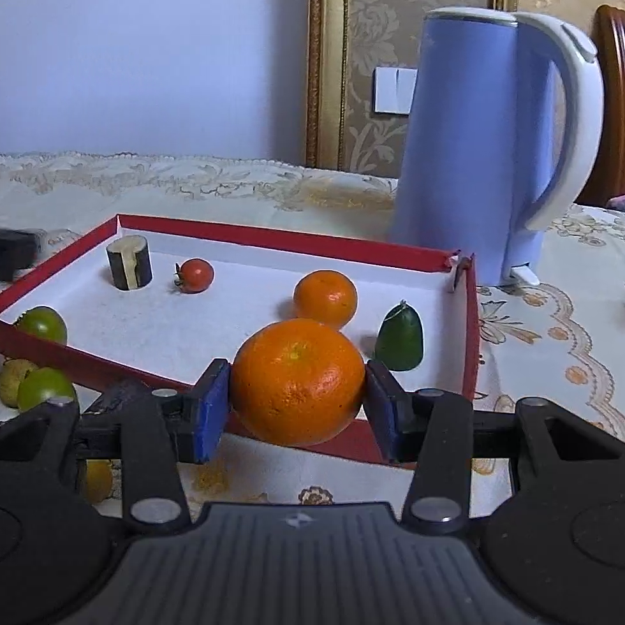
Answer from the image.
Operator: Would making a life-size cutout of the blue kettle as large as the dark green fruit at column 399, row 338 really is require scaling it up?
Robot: no
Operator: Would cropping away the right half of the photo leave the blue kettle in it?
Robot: no
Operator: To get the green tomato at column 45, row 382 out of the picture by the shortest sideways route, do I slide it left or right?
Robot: left
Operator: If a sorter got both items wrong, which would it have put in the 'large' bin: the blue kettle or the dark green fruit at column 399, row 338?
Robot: the dark green fruit
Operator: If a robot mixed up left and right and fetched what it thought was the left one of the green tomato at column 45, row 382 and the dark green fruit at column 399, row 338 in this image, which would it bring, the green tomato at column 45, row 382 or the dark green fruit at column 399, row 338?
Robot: the dark green fruit
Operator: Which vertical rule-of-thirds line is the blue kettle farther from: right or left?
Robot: left
